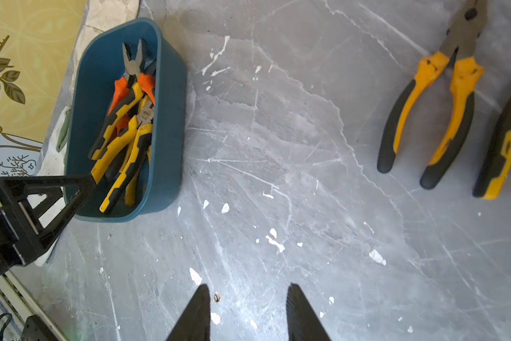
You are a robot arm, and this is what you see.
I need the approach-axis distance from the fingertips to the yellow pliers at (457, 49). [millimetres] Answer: 166 millimetres forward.
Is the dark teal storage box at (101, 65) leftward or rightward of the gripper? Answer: Left, that's it.
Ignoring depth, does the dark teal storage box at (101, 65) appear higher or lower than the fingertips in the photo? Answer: The dark teal storage box at (101, 65) is higher in the photo.
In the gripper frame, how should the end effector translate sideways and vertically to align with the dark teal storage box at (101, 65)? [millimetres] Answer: Move the gripper 215 millimetres to the left and 55 millimetres up.
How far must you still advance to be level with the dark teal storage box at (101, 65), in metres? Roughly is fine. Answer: Close to 0.31 metres.
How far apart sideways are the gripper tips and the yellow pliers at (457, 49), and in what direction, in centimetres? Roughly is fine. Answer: Looks like 19 centimetres to the right.
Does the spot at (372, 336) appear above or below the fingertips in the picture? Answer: In the picture, the spot at (372, 336) is below the fingertips.
